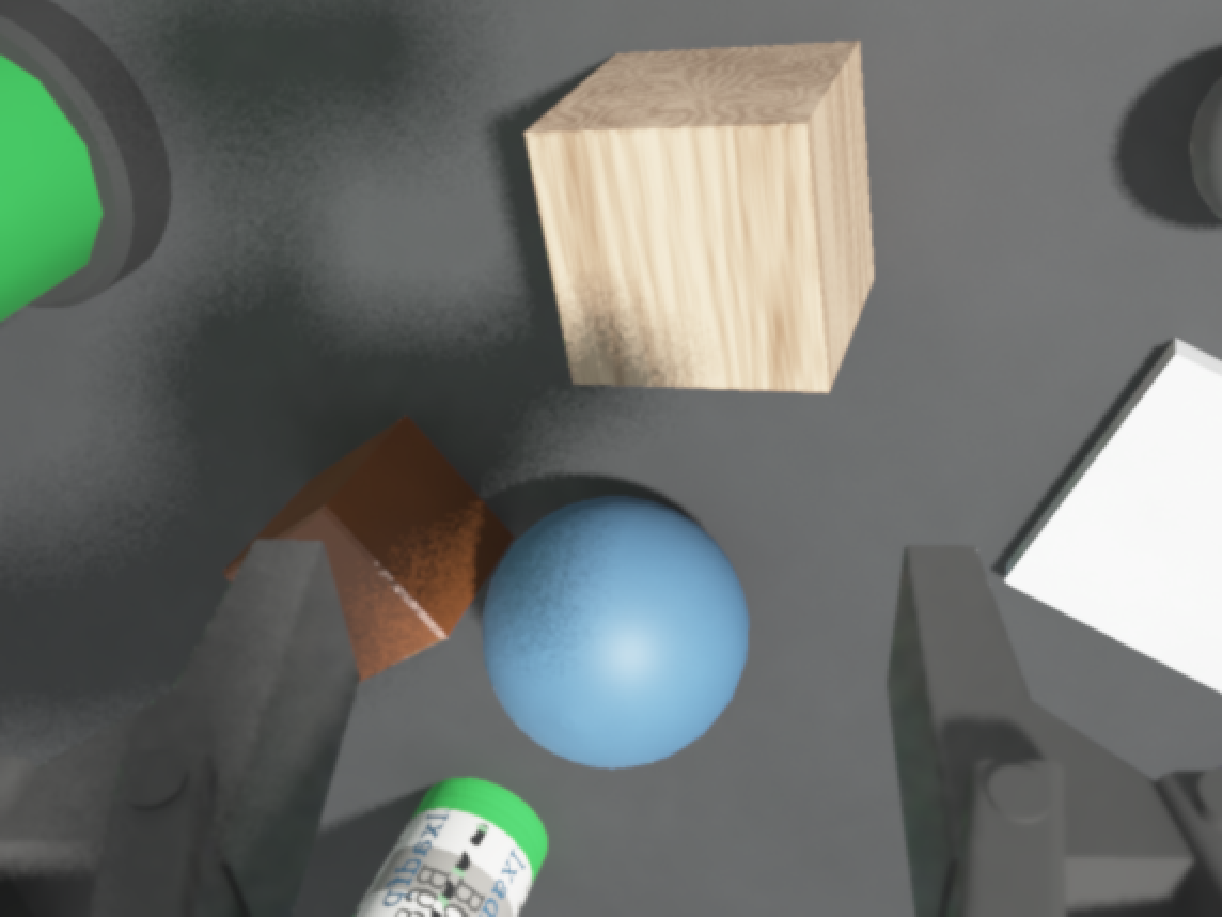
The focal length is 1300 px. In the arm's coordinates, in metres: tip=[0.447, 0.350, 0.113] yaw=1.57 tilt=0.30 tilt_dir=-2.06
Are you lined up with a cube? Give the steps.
Cube: at (708, 216)
Spot straight below the gripper: (911, 45)
Error right in the picture ≈ -0.031 m
Error up in the picture ≈ -0.020 m
Picture right, in the arm's axes = (cos(yaw), sin(yaw)) = (cos(1.57), sin(1.57)) = (0.001, 1.000)
Picture up, in the arm's axes = (-sin(yaw), cos(yaw)) = (-1.000, 0.001)
Move = error right * picture right + error up * picture up = -0.031 * (0.001, 1.000) + (-0.020) * (-1.000, 0.001) = (0.020, -0.031) m
Goal = tip + move = (0.447, 0.350) + (0.020, -0.031) = (0.467, 0.319) m
Distance to move = sqrt(0.020^2 + (-0.031)^2) = 0.037 m
Lined up (within 0.02 m)? 0.037 >= 0.02, so no
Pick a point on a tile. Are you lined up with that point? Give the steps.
Tile: at (1214, 533)
Spot straight below the gripper: (911, 45)
Error right in the picture ≈ 0.083 m
Error up in the picture ≈ -0.111 m
Picture right, in the arm's axes = (cos(yaw), sin(yaw)) = (cos(1.57), sin(1.57)) = (0.001, 1.000)
Picture up, in the arm's axes = (-sin(yaw), cos(yaw)) = (-1.000, 0.001)
Move = error right * picture right + error up * picture up = 0.083 * (0.001, 1.000) + (-0.111) * (-1.000, 0.001) = (0.111, 0.083) m
Goal = tip + move = (0.447, 0.350) + (0.111, 0.083) = (0.558, 0.433) m
Distance to move = sqrt(0.111^2 + 0.083^2) = 0.139 m
Lined up (within 0.02 m)? 0.139 >= 0.02, so no
